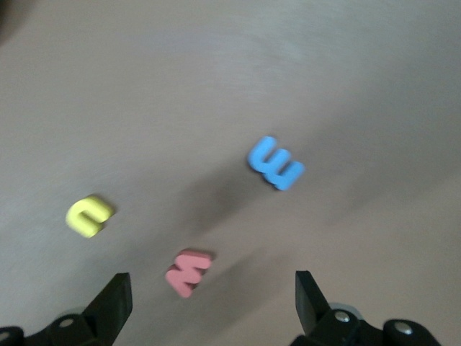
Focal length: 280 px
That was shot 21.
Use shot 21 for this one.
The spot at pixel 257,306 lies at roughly 8.8 in from the camera.
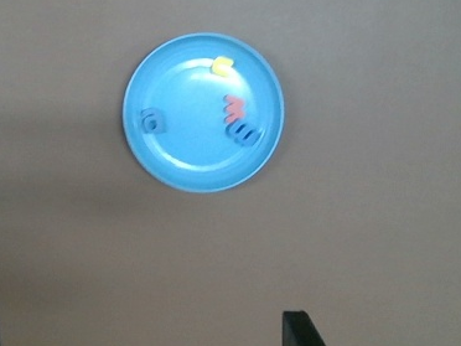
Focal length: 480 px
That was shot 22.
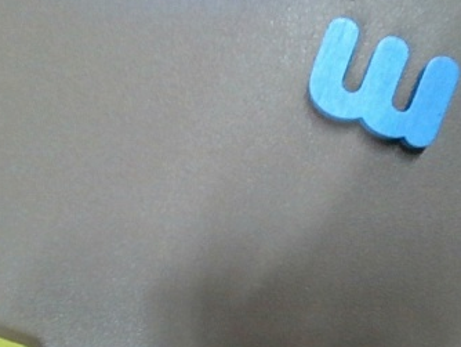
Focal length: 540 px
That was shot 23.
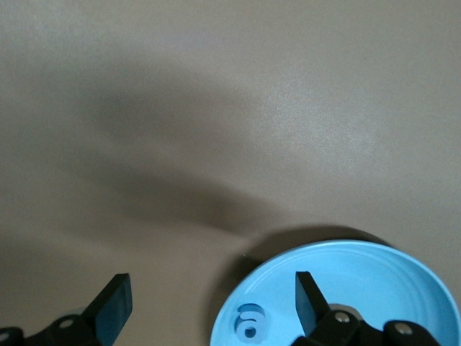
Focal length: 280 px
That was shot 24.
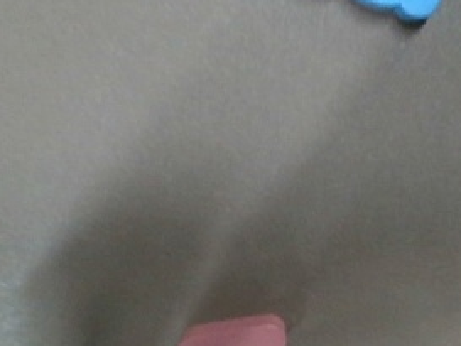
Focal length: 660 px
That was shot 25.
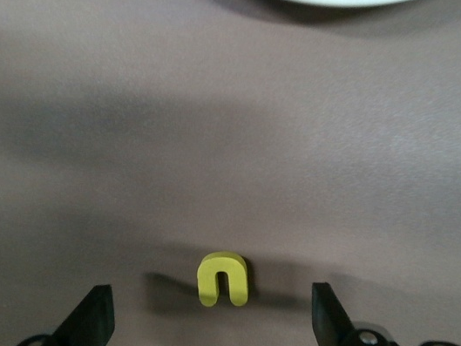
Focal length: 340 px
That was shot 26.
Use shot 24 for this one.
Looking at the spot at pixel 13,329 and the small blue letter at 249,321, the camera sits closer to the spot at pixel 13,329.
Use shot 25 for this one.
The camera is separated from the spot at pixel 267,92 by 5.7 in.
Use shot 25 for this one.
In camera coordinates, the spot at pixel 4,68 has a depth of 5.9 in.
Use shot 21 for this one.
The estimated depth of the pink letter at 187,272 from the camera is 8.2 in.
